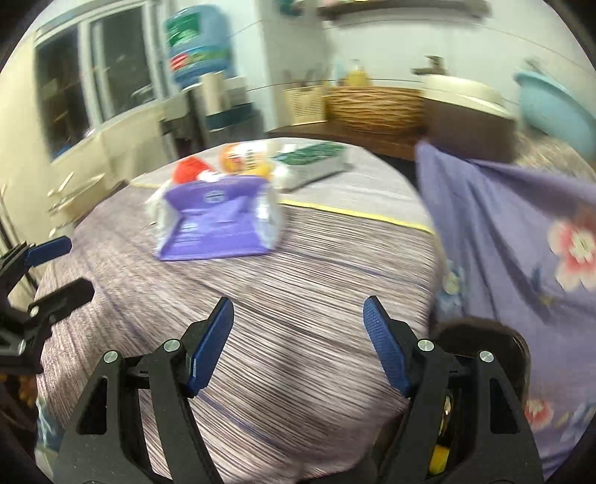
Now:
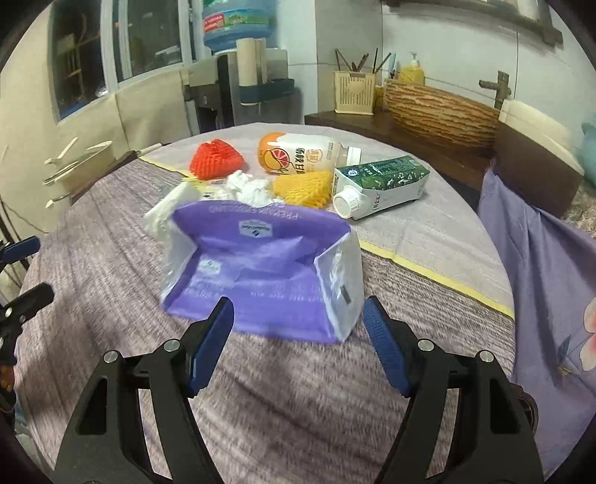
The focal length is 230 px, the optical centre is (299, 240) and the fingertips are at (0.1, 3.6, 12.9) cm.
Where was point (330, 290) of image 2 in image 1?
[262, 222]
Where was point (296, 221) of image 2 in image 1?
[237, 184]
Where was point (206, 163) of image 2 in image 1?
[184, 174]
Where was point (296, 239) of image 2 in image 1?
[239, 198]
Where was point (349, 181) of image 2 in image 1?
[279, 163]
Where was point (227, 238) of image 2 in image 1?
[199, 207]
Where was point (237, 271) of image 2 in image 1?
[205, 225]
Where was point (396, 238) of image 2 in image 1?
[320, 195]
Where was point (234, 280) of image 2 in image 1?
[204, 231]
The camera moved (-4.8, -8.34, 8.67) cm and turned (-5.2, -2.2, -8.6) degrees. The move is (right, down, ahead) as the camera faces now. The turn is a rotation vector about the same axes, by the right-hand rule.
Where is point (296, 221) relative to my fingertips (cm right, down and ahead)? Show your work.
Same point in image 1: (237, 184)
Lens distortion: too large to triangulate
Estimated depth ≈ 16.5 cm
Right of the camera = (x − centre x) × depth / focal length = (296 − 299) × 16.5 / 230 = -0.2 cm
Down from the camera = (y − centre y) × depth / focal length = (221 − 240) × 16.5 / 230 = -1.4 cm
From the fingertips = (right, down, depth) − fingertips = (-0.2, -1.4, 16.5) − (0.1, 3.6, 12.9) = (-0.3, -5.0, 3.6) cm
Between the fingers? no
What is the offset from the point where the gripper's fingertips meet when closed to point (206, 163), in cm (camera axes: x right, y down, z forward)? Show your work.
Same point in image 1: (184, 174)
Lens distortion: too large to triangulate
Estimated depth ≈ 30.1 cm
Right of the camera ≈ -13.5 cm
Down from the camera ≈ -11.3 cm
From the fingertips = (right, down, depth) − fingertips = (-13.5, -11.3, 30.1) − (0.1, 3.6, 12.9) = (-13.6, -14.9, 17.2) cm
Between the fingers? no
